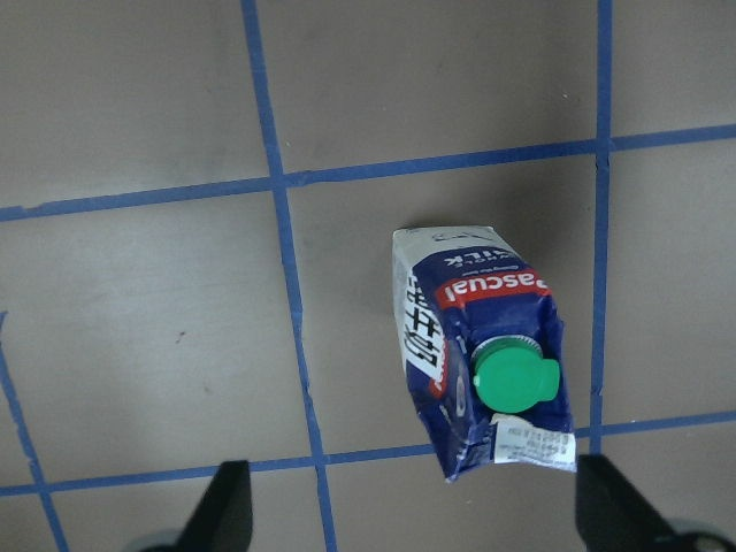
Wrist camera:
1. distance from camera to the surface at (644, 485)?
47.8 cm.
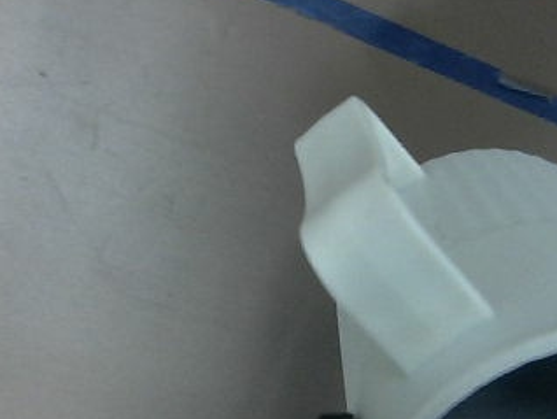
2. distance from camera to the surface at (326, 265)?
13.7 cm.
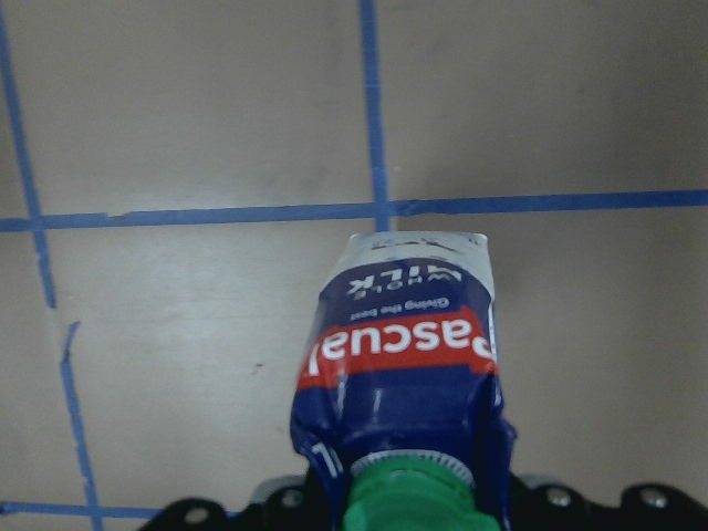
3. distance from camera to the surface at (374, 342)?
13.4 cm.
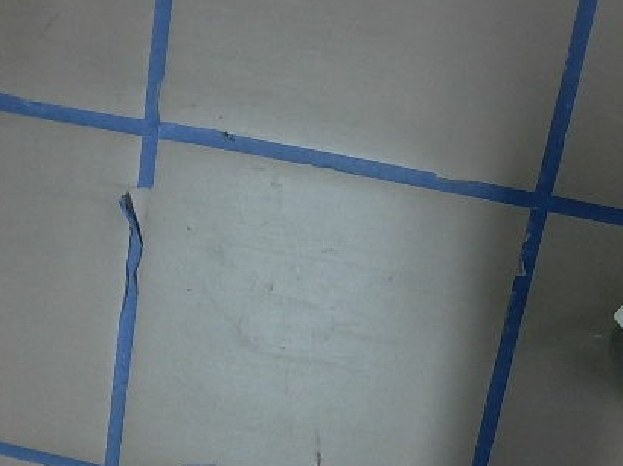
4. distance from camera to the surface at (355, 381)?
45.2 cm.
